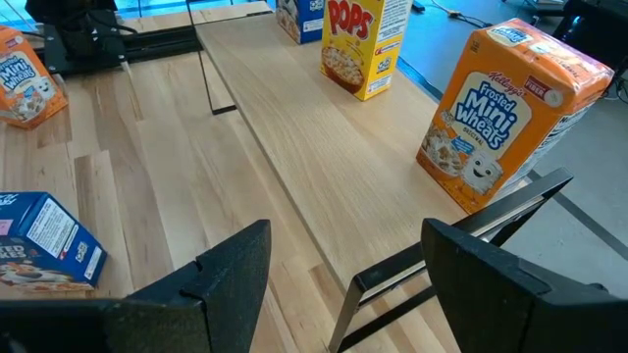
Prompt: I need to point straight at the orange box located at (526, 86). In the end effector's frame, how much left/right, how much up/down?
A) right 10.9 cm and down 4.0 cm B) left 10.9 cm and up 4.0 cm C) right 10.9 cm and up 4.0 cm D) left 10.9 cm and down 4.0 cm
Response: C)

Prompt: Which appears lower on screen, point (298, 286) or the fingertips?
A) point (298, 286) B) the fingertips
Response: A)

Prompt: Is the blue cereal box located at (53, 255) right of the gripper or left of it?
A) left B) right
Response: A)

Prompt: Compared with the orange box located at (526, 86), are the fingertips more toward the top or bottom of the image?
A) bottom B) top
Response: A)

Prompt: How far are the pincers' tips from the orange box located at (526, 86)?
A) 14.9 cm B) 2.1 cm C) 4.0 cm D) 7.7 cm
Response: A)

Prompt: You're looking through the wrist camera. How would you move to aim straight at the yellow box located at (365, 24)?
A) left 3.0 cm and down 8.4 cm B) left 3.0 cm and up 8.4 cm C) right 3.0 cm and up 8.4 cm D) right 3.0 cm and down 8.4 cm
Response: C)

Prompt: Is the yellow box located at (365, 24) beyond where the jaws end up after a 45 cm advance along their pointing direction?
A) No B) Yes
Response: A)

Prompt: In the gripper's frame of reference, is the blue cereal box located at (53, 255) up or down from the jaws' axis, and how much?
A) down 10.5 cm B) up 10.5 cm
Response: A)

